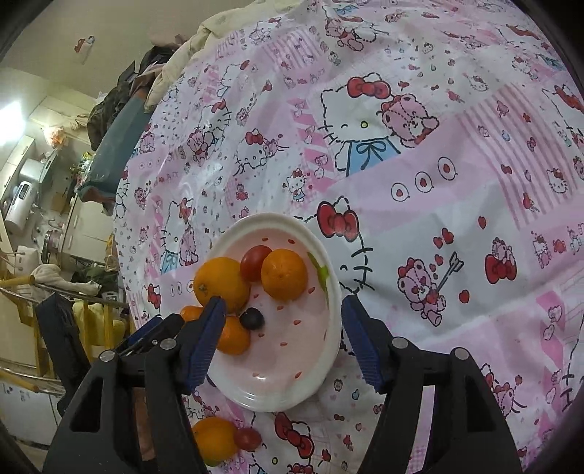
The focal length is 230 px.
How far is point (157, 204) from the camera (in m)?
0.40
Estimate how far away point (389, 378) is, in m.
0.06
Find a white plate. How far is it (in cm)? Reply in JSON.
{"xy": [321, 371], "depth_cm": 14.7}
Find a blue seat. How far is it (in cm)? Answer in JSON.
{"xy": [112, 145], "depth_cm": 44.6}
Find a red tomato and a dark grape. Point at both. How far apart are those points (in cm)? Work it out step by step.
Red tomato: at (255, 262), depth ≈ 21.7 cm
Dark grape: at (252, 318), depth ≈ 21.4 cm
Difference across the image ≈ 5.6 cm
Depth difference = 21.7 - 21.4 = 0.3 cm
Total distance = √(difference across the image² + depth difference²) = √(5.6² + 0.3²) = 5.6 cm
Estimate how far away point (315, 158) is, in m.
0.22
